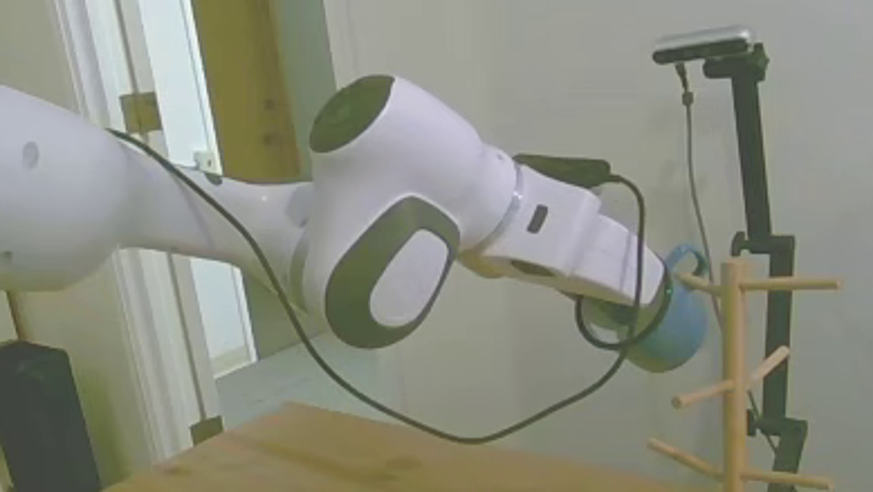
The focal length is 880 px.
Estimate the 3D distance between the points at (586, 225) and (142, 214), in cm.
30.0
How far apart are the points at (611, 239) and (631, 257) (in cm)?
2.2
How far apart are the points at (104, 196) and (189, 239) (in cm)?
15.1
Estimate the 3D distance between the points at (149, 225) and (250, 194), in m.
0.087
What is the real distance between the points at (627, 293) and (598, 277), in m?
0.030
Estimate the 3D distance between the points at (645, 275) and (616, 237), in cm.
4.0
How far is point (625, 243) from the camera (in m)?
0.627
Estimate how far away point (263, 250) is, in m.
0.646
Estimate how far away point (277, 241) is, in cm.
63.1
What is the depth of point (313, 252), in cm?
58.6
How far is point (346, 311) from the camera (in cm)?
57.2
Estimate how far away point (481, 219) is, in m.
0.619
